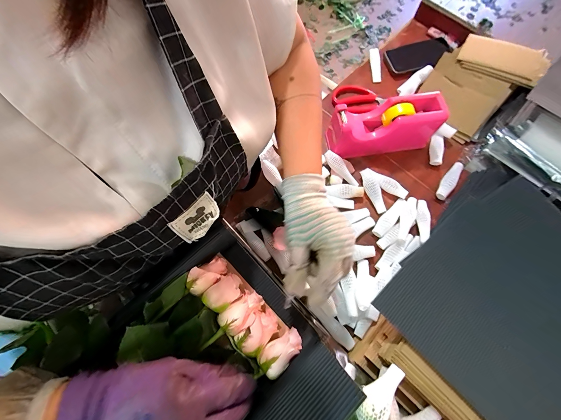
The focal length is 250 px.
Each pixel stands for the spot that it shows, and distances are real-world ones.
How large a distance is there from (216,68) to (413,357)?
15.03 inches

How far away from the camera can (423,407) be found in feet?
1.04

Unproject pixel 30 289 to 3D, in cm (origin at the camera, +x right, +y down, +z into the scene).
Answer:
(-18.2, 5.8, 18.0)

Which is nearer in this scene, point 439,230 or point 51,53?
point 51,53

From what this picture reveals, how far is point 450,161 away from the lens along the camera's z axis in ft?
1.63

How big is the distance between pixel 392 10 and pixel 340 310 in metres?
2.17

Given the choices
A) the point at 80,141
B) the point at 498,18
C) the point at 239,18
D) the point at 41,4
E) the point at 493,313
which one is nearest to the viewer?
the point at 41,4

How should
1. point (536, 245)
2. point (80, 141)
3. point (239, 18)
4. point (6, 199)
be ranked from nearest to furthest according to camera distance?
point (6, 199), point (80, 141), point (239, 18), point (536, 245)

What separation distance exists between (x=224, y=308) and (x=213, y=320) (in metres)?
0.03

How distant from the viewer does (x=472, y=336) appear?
56.5 centimetres

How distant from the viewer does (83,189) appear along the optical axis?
17.3 cm

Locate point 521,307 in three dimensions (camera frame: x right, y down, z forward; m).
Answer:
(0.481, 0.195, 0.492)

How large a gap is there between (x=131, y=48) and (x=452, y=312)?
754 millimetres

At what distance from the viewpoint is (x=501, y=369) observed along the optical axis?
528mm

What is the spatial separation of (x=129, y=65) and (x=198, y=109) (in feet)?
0.17

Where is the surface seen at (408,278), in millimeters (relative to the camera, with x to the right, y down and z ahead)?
(332, 177, 641)

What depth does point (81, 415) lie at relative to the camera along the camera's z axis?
0.606 ft

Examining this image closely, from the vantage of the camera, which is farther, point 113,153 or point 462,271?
point 462,271

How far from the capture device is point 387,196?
484 millimetres

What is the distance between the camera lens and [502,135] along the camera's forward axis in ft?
1.50

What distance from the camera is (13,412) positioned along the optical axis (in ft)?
0.57

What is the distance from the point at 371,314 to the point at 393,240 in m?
0.13

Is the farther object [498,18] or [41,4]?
[498,18]
